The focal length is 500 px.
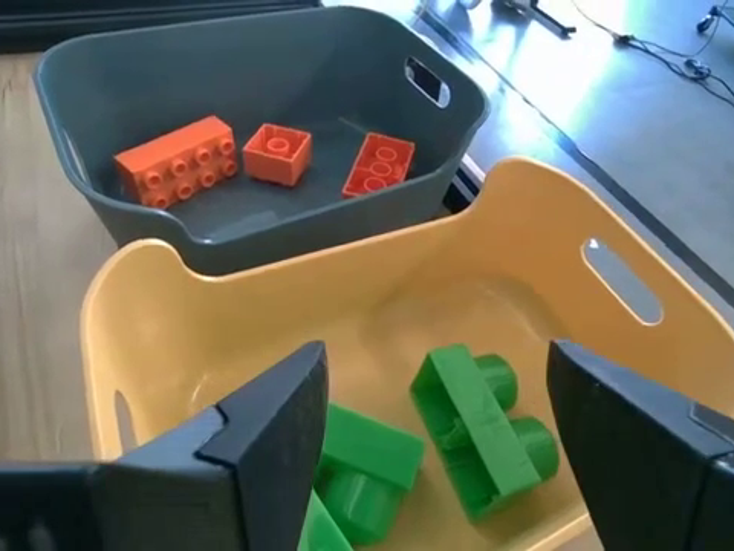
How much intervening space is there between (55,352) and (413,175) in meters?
0.217

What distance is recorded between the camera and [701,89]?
244.7cm

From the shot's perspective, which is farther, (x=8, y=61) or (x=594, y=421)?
(x=8, y=61)

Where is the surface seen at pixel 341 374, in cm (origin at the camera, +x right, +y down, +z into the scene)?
(-1.1, 4.7, 23.5)

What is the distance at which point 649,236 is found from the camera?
1.648 m

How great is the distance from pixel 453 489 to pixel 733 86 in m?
3.196

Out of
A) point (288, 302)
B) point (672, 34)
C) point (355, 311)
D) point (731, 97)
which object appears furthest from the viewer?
point (672, 34)

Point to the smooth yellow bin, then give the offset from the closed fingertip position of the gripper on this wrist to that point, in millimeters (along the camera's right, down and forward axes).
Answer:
[555,306], offset (79, -3, 137)

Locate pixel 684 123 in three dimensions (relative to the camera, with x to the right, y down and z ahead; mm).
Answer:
(1468, -704, 2189)

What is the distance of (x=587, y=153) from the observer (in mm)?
1944

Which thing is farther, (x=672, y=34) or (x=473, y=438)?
(x=672, y=34)

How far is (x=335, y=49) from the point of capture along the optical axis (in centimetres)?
33.1

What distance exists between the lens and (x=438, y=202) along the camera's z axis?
287 millimetres

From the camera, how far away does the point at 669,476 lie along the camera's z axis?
0.205ft

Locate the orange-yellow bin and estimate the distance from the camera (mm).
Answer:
(632, 329), 206 mm

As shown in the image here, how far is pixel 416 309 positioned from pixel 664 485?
197 millimetres

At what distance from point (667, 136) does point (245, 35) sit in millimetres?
2324

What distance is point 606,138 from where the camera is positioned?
2.035m

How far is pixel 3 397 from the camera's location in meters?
0.222
